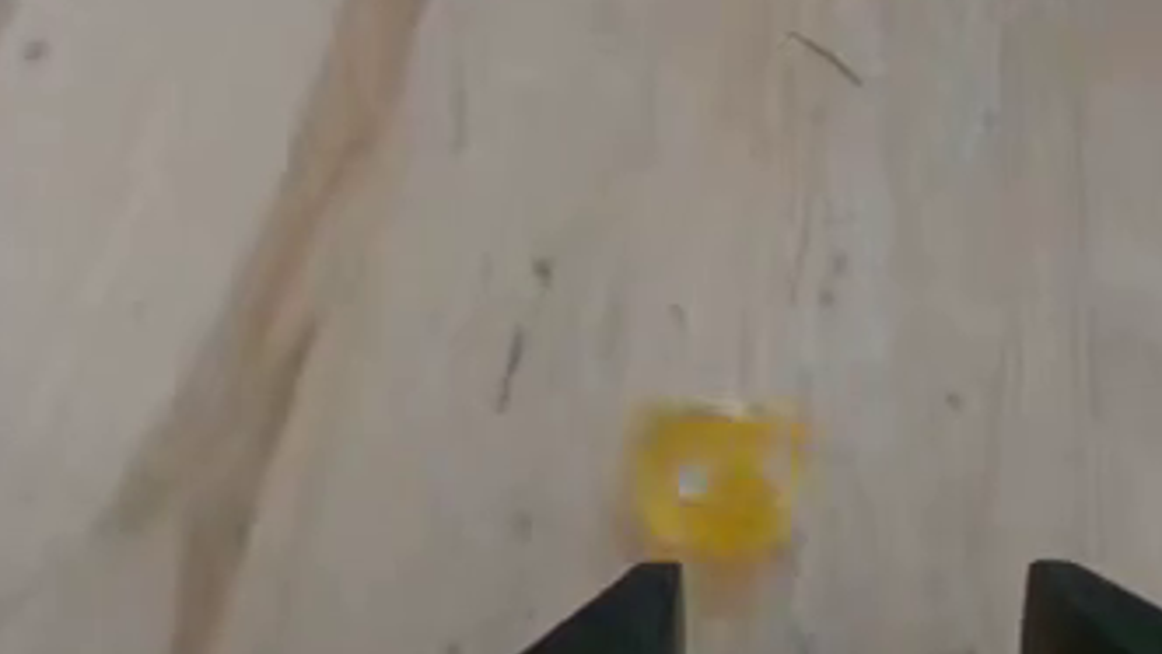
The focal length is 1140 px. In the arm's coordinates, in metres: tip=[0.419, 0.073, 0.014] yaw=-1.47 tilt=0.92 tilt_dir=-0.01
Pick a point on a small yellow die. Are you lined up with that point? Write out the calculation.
Small yellow die: pixel (715, 484)
Going straight down, the gripper lands at: (821, 647)
Error right in the image ~ -0.012 m
Error up in the image ~ 0.018 m
Image right, in the arm's axes = (cos(yaw), sin(yaw)) = (cos(-1.47), sin(-1.47)) = (0.101, -0.995)
Image up, in the arm's axes = (-sin(yaw), cos(yaw)) = (0.995, 0.101)
Move = error right * image right + error up * image up = -0.012 * (0.101, -0.995) + 0.018 * (0.995, 0.101) = (0.017, 0.014) m
Target = tip + move = (0.419, 0.073) + (0.017, 0.014) = (0.436, 0.087) m
Distance to move = sqrt(0.017**2 + 0.014**2) = 0.022 m
Lined up (within 0.02 m)? 0.022 >= 0.02, so no
